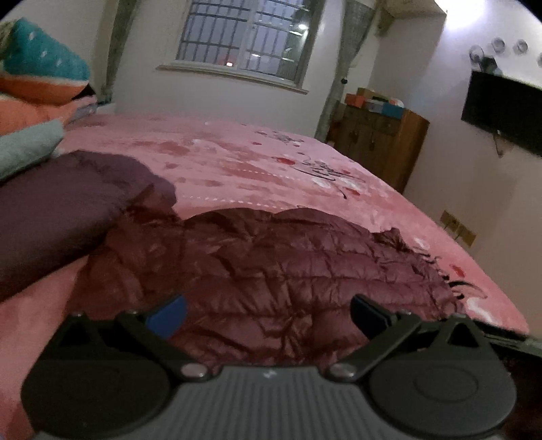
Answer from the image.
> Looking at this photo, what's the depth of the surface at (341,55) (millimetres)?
Approx. 1933 mm.
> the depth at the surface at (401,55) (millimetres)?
Approx. 1620 mm.
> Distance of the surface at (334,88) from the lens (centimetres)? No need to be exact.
Approx. 213 cm.
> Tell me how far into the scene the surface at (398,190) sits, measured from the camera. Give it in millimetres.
Approx. 1759 mm.
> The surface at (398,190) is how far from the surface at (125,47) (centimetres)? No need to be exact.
Approx. 275 cm.
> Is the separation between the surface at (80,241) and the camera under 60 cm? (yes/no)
Yes.
